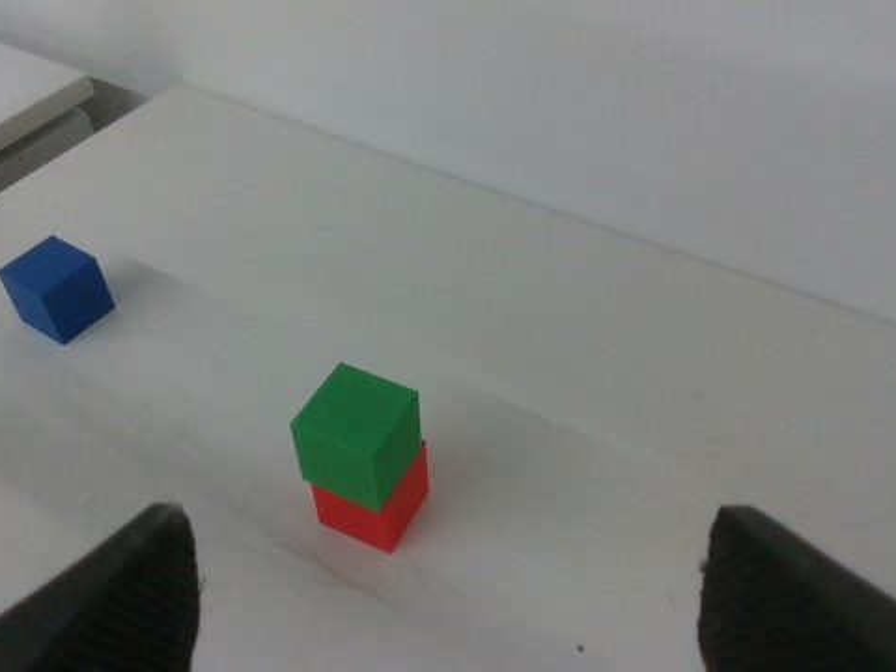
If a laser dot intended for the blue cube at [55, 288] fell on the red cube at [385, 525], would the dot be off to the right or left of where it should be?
right

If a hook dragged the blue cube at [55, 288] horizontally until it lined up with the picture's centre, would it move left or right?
right

